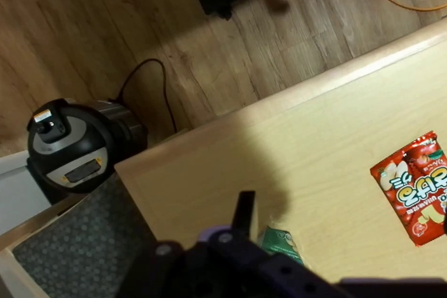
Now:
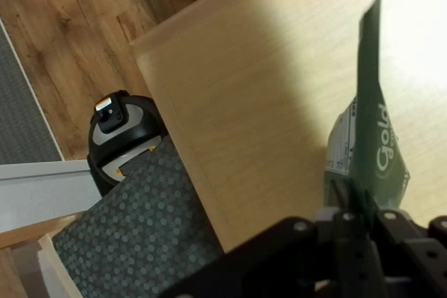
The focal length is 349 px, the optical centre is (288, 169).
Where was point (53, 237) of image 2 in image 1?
[13, 250]
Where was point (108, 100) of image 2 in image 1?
[48, 112]
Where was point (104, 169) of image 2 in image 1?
[48, 175]
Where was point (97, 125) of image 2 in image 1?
[37, 134]
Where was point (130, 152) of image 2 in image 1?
[76, 161]
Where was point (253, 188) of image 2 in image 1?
hidden
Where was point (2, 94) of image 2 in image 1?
out of view
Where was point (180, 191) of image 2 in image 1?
[139, 217]
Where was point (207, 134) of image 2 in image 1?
[182, 232]
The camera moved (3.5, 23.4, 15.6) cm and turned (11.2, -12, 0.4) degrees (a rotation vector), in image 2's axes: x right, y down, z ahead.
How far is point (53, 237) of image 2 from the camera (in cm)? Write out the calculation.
Same point in image 1: (13, 250)
Lens distortion: small
With the camera's turn undone = (13, 250) rotated by (-11.2, 12, -0.4) degrees = (104, 312)
Disparity in y = 312 - 237 = 75 px
Pixels from centre = 312 - 169 = 143 px
Depth = (focal length * move down - pixels from centre * move ahead) / disparity = (349 * 23.4 - 143 * 15.6) / 75 = (8166.6 - 2230.8) / 75 = 5935.8 / 75 = 79.1 cm
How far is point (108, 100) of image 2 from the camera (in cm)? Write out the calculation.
Same point in image 1: (48, 112)
Lens distortion: small
With the camera's turn undone = (48, 112) rotated by (-11.2, 12, -0.4) degrees = (145, 185)
Disparity in y = 185 - 100 = 85 px
Pixels from centre = 185 - 169 = 16 px
Depth = (focal length * move down - pixels from centre * move ahead) / disparity = (349 * 23.4 - 16 * 15.6) / 85 = (8166.6 - 249.6) / 85 = 7917 / 85 = 93.1 cm
